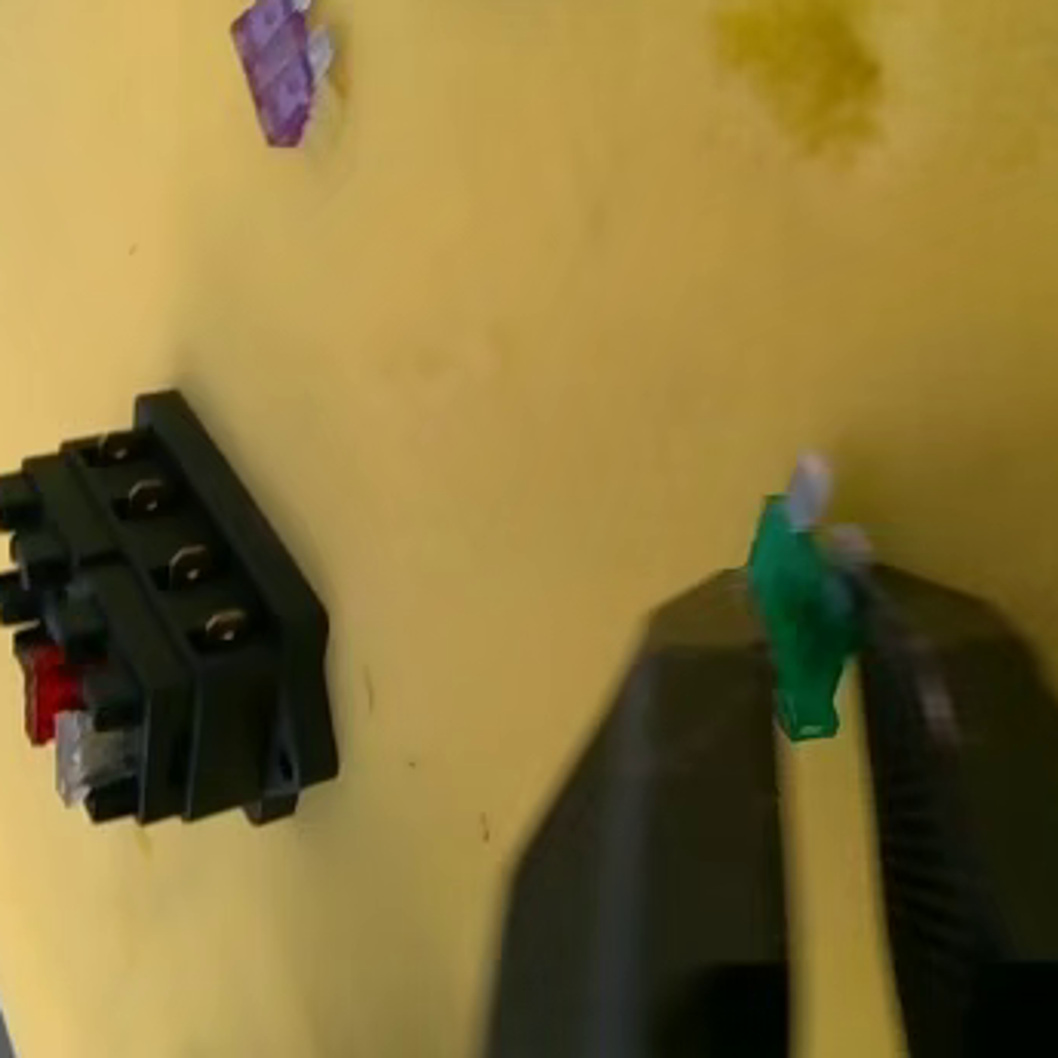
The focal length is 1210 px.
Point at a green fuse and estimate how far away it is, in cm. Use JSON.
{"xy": [795, 610], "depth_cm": 10.0}
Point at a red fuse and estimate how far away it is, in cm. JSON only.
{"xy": [50, 693], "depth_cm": 20.0}
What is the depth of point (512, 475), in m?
0.140
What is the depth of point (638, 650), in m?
0.084
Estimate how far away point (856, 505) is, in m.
0.100
